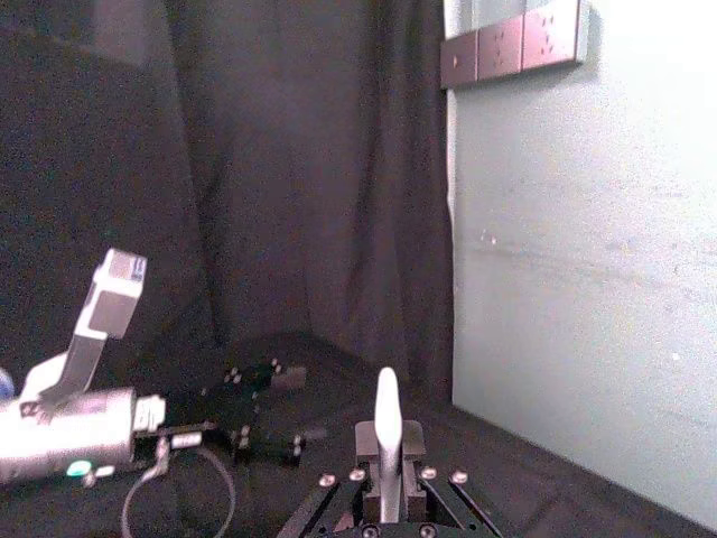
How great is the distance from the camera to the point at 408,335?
0.94 metres

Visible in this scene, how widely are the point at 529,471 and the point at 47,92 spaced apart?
785 mm

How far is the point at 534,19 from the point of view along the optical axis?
68.4 cm

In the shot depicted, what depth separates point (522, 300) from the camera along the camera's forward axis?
0.82m

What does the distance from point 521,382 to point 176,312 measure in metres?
0.66

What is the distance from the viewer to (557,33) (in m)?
0.66

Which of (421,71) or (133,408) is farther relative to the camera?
(421,71)

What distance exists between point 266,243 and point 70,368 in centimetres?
55.4

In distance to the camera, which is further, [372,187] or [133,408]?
[372,187]

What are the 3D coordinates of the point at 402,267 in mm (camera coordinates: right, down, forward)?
(93, -5, 919)

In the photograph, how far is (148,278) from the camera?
29.11 inches

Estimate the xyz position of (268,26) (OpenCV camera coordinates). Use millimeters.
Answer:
(-151, -410, 738)

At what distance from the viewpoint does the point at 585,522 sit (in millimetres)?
395

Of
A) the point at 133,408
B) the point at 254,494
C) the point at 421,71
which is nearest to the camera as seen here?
the point at 133,408

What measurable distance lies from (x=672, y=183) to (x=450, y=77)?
0.42m

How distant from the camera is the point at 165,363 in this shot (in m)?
0.77

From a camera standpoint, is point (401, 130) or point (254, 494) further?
point (401, 130)

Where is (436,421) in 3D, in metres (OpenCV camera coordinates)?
(0.099, 0.193, 0.557)

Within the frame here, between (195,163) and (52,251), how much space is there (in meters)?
0.25

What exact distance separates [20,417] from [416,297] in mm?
716

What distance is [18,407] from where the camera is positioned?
1.002 feet

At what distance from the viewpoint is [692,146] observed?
588 millimetres

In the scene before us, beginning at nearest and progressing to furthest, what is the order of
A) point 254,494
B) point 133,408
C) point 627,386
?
point 133,408, point 254,494, point 627,386
